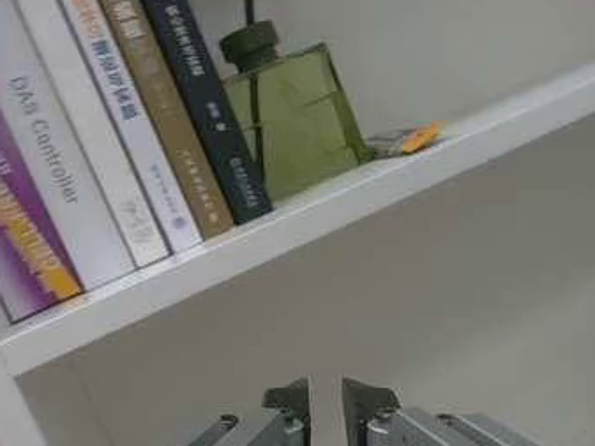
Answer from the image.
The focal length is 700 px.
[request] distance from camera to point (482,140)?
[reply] 0.391 meters
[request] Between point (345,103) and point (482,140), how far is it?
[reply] 0.123 meters
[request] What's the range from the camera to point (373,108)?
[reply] 0.629 meters
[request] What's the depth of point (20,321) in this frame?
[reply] 0.378 meters
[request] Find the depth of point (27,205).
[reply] 0.380 meters
